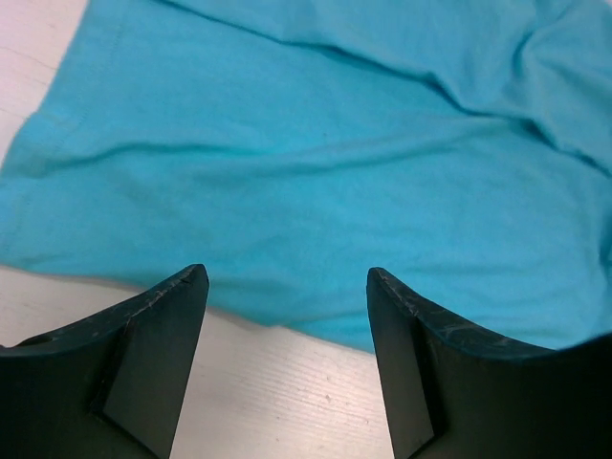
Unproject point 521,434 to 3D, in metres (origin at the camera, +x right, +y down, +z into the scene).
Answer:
(0.031, 0.028, 0.052)

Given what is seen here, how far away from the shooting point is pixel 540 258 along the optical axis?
25.1cm

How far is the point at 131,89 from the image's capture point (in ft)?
0.68

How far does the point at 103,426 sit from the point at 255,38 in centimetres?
21.5

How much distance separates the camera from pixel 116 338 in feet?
0.26

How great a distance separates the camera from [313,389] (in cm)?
21.6

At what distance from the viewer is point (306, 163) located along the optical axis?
0.22m

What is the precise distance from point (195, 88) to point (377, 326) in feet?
0.55

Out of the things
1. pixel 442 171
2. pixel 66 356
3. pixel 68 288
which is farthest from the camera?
pixel 442 171

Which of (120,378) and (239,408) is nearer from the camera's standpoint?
(120,378)

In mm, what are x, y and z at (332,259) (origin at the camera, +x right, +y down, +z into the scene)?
(20, 16, 223)

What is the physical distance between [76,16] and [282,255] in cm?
17.5

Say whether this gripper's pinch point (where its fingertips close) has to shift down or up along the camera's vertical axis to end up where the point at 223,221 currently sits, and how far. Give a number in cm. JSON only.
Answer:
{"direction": "up", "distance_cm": 2.3}

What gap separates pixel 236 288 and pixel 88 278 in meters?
0.08

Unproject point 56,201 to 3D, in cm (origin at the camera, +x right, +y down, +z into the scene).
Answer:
(-12.7, -1.7, 19.5)

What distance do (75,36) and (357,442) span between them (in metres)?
0.28

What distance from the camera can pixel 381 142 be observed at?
0.23 m

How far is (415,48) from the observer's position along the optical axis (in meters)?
0.24

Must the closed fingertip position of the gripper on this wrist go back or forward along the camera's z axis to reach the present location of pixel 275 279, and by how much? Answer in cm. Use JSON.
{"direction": "forward", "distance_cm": 6.5}

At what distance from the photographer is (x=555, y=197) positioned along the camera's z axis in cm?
25.7

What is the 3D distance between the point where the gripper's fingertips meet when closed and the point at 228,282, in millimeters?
70

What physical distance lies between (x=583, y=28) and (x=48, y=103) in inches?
13.96

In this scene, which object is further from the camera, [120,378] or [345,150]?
[345,150]

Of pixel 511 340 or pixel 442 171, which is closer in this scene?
pixel 511 340

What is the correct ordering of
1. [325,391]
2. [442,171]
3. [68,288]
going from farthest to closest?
1. [442,171]
2. [325,391]
3. [68,288]

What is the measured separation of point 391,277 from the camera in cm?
12.9

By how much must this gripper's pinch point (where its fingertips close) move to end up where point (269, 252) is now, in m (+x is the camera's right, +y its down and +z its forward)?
(-0.012, -0.005, 0.066)
